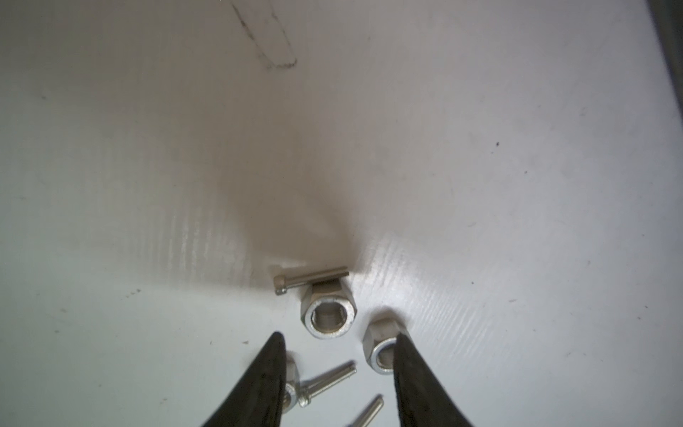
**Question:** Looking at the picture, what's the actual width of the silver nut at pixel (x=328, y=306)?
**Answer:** 1.0 inches

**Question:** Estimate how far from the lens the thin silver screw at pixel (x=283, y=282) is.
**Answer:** 4.4 inches

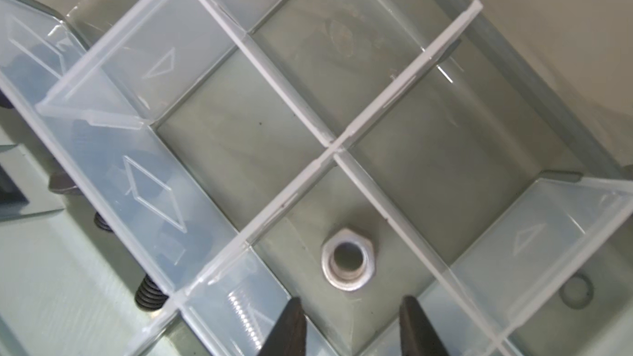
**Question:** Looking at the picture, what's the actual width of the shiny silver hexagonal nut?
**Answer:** 1.0 inches

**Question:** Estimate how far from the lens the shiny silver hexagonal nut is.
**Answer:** 5.8 inches

